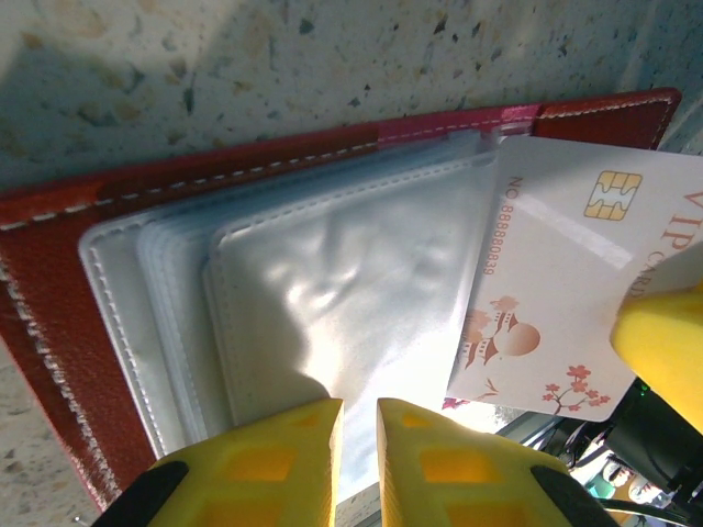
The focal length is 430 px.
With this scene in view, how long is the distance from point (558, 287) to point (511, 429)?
0.552 ft

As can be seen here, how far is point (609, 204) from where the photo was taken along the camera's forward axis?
0.09 metres

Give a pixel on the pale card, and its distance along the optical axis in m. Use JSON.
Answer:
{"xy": [548, 286], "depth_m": 0.103}

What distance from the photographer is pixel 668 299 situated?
0.324ft

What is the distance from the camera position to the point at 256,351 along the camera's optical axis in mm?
70

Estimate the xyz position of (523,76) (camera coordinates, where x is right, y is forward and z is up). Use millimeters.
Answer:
(37, 91, 40)

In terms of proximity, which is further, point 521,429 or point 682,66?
point 521,429

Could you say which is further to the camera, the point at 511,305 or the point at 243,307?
the point at 511,305

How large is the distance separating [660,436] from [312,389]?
37.2cm

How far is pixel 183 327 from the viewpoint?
0.06 metres

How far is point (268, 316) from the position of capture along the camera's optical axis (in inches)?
2.67

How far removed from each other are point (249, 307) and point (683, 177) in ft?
0.30

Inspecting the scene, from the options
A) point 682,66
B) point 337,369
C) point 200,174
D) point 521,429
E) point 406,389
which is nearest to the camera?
point 200,174

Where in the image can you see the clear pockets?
(319, 298)

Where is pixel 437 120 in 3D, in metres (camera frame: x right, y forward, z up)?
(0.016, 0.080, 0.027)

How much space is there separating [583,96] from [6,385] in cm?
13.4

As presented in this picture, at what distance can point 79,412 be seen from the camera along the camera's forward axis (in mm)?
67

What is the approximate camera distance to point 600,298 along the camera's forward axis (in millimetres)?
104

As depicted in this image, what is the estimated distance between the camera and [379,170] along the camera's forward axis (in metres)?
0.07
